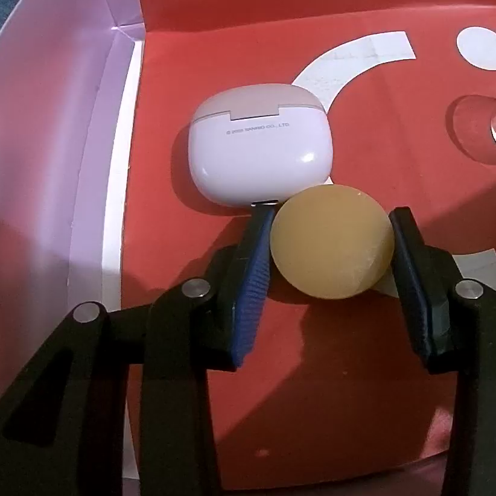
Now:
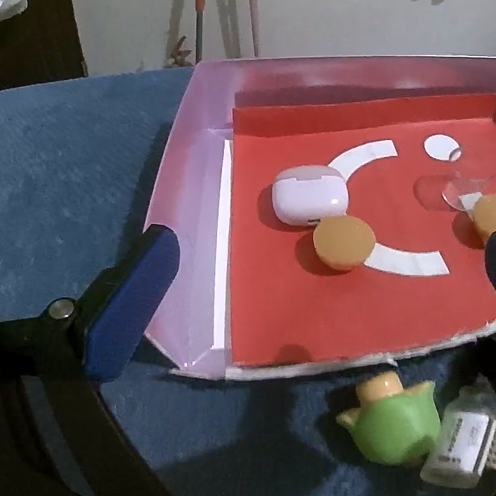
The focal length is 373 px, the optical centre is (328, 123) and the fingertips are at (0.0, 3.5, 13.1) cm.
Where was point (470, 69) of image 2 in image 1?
out of view
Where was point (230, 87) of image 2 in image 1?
out of view
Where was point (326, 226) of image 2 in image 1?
[290, 218]
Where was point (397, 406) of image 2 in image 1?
out of view
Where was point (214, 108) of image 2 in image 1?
out of view
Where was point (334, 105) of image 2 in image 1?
out of view
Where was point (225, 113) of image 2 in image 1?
out of view
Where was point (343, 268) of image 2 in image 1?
[330, 297]
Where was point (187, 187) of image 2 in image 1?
[67, 125]
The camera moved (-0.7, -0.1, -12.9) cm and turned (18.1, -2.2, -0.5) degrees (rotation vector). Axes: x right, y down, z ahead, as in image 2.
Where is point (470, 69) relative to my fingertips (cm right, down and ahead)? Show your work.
Same point in image 1: out of view, so can't triangulate
Estimated depth ≈ 33.4 cm
Right of the camera ≈ 13.5 cm
Down from the camera ≈ -5.1 cm
From the fingertips = (right, down, depth) - fingertips = (13.5, -5.1, 33.4) - (0.0, 3.5, 13.1) = (13.5, -8.6, 20.3) cm
Between the fingers? no
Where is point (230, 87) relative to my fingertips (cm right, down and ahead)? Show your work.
Same point in image 1: out of view, so can't triangulate
Estimated depth ≈ 30.8 cm
Right of the camera ≈ -8.3 cm
Down from the camera ≈ -3.0 cm
From the fingertips = (right, down, depth) - fingertips = (-8.3, -3.0, 30.8) - (0.0, 3.5, 13.1) = (-8.3, -6.5, 17.7) cm
Between the fingers? no
